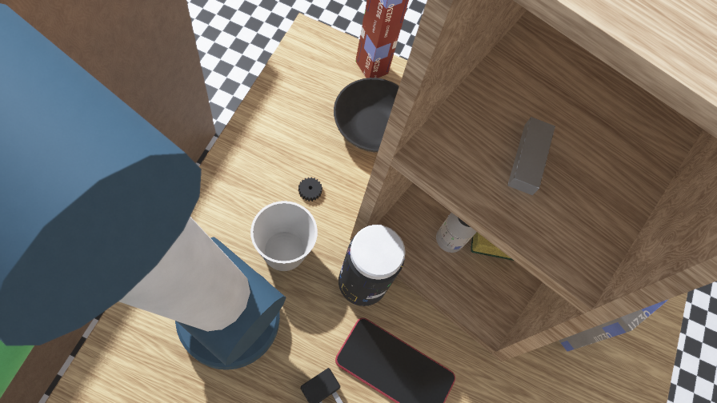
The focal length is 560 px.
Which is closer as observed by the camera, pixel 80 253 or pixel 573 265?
pixel 80 253

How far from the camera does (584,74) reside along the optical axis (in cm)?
63.6

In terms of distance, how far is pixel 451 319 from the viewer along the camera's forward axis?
0.787 meters

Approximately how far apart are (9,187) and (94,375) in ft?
1.998

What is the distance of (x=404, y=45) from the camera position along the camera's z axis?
69.67 inches

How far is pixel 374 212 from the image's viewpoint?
28.03 inches

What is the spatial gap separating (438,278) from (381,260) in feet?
0.550

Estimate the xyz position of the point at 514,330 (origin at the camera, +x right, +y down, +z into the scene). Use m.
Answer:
(0.209, 0.173, 0.755)

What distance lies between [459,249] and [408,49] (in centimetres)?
109.8

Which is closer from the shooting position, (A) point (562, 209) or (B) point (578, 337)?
(A) point (562, 209)

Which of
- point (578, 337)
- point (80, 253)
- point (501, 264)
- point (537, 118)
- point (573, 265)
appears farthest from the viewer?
point (501, 264)

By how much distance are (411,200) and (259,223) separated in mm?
232

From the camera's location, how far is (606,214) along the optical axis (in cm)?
56.8

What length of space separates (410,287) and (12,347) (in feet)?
1.875

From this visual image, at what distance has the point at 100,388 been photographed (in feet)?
2.313

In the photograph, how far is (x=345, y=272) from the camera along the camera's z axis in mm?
712

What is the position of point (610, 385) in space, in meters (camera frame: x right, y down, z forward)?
(0.350, 0.257, 0.784)

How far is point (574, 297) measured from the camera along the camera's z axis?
53.1cm

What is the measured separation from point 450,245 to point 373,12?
0.354 metres

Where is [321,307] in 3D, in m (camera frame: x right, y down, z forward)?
(-0.051, 0.147, 0.778)

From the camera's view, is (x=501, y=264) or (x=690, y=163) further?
(x=501, y=264)

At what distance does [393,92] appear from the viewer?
2.967 feet

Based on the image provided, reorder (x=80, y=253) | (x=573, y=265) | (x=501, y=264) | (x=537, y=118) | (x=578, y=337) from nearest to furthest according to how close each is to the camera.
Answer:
(x=80, y=253) < (x=573, y=265) < (x=537, y=118) < (x=578, y=337) < (x=501, y=264)
